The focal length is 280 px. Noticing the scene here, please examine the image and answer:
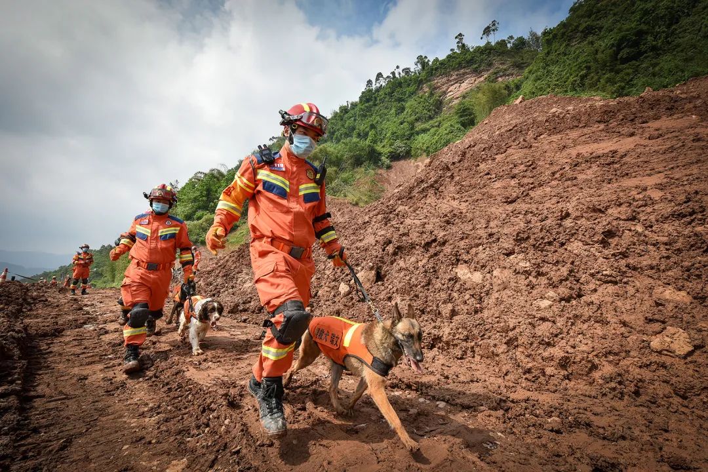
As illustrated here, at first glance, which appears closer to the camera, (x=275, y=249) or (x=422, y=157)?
(x=275, y=249)

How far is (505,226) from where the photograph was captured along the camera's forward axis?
216 inches

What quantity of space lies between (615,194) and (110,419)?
7669 millimetres

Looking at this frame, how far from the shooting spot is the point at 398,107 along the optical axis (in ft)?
167

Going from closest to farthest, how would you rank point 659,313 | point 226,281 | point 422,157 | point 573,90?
point 659,313, point 226,281, point 573,90, point 422,157

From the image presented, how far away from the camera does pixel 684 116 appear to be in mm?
6273

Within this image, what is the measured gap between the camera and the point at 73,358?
14.1 ft

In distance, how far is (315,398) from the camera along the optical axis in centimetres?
325

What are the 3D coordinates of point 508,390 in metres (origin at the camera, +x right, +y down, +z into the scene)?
(1.83, 1.83, 3.36)

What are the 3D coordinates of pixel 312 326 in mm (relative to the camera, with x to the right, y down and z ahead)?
(-485, 1051, 3303)

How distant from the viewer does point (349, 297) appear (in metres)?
6.12

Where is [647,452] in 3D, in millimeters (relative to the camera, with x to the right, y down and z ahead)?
(2293, 1688, 2215)

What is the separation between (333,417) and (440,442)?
1.05 meters

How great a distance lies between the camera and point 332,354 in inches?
122

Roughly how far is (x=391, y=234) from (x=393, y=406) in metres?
4.17

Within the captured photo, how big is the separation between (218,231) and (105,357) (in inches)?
146

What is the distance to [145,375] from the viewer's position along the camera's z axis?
3.81 m

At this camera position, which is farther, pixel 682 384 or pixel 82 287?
pixel 82 287

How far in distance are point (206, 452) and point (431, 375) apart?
9.01 ft

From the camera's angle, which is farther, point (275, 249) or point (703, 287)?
point (703, 287)

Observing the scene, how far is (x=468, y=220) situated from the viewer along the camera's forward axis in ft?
20.1

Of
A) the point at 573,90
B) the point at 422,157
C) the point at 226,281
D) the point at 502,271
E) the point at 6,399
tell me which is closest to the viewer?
the point at 6,399

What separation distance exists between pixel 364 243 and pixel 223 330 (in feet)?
12.5
